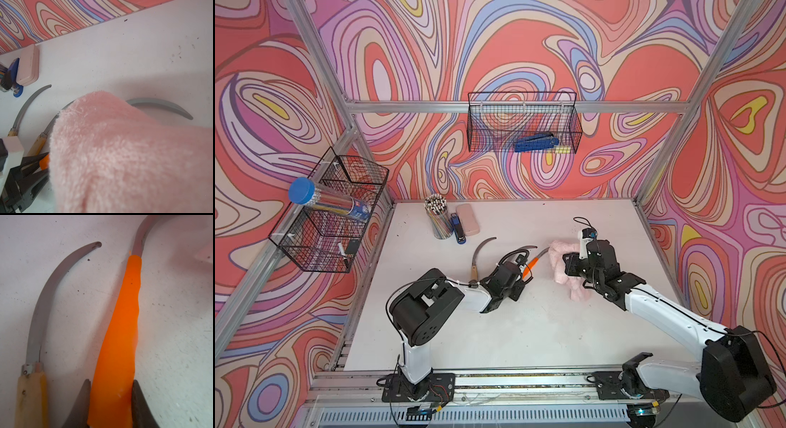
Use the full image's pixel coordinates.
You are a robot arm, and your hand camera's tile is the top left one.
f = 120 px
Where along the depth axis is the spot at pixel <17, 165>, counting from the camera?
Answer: 15.4 centimeters
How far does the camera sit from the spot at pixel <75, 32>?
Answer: 43.0 centimeters
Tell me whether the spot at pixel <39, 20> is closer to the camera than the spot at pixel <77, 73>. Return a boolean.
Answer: false
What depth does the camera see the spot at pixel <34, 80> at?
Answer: 38.5 centimeters
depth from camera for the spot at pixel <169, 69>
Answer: 27.2 centimeters
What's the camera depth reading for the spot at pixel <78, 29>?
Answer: 45.4 centimeters
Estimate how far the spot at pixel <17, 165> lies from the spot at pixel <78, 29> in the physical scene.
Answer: 46.5 centimeters
